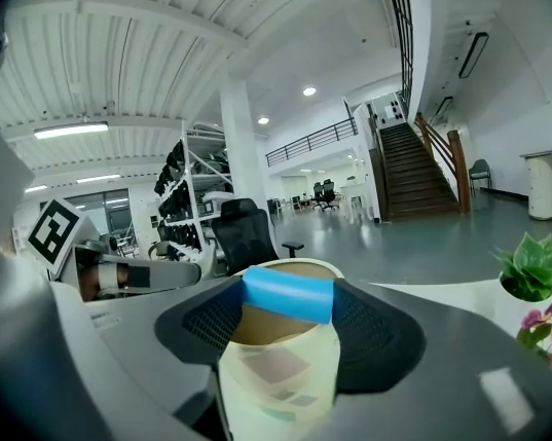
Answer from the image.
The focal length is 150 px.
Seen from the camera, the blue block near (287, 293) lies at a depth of 0.3ft.
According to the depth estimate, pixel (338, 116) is 15.8ft from the camera.
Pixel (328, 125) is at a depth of 16.7ft.
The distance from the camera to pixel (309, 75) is 10.5ft.
